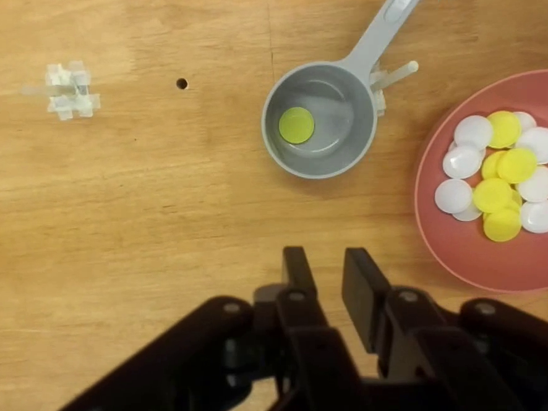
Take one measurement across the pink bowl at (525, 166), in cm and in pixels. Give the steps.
True span ≈ 16.9 cm
Edges: (525, 73), (525, 290)
Apparent span = 290 - 73 = 217 px
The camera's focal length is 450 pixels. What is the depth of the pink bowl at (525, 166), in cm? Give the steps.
Depth = focal length × true span / apparent span = 450 × 16.9 / 217 = 35.0 cm
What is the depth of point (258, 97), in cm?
39.1
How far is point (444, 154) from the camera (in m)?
0.392
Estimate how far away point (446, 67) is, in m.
0.377
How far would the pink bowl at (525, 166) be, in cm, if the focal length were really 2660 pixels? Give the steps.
Depth = focal length × true span / apparent span = 2660 × 16.9 / 217 = 207.2 cm
